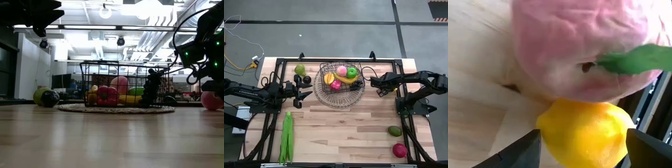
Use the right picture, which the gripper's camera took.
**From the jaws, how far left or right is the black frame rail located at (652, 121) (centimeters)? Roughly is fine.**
Should be 7 cm right.

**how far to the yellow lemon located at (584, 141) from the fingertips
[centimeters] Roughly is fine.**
approx 1 cm

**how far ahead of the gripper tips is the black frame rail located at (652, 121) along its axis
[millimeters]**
64 mm in the pointing direction.

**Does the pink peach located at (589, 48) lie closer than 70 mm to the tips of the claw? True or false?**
True.

